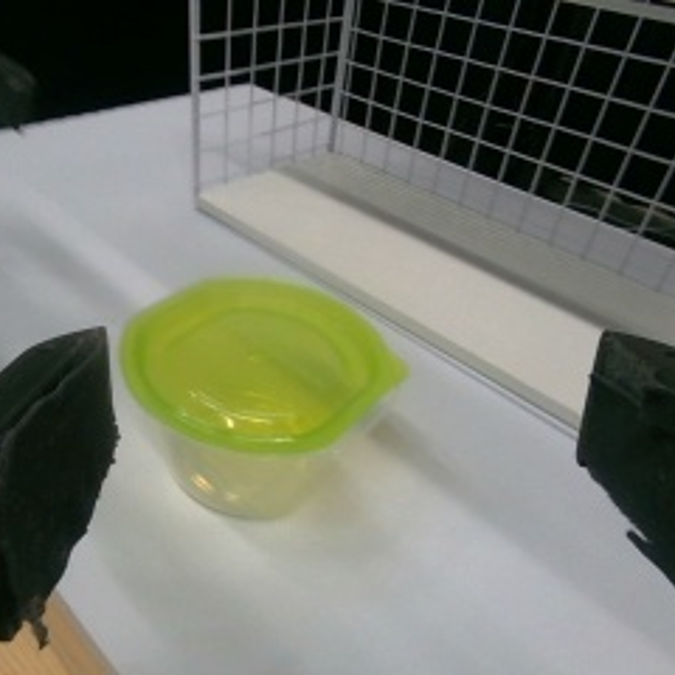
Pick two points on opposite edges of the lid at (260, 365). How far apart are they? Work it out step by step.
True size ≈ 11.0 cm
Edges: (122, 365), (403, 365)
Size in pixels = 403 − 122 = 281 px
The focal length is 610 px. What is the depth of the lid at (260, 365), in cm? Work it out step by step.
Depth = focal length × true size / size in pixels = 610 × 11.0 / 281 = 23.9 cm
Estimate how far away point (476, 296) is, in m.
0.378
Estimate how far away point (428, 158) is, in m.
0.588
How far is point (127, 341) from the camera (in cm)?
24.3
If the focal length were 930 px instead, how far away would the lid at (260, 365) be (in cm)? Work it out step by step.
Depth = focal length × true size / size in pixels = 930 × 11.0 / 281 = 36.4 cm
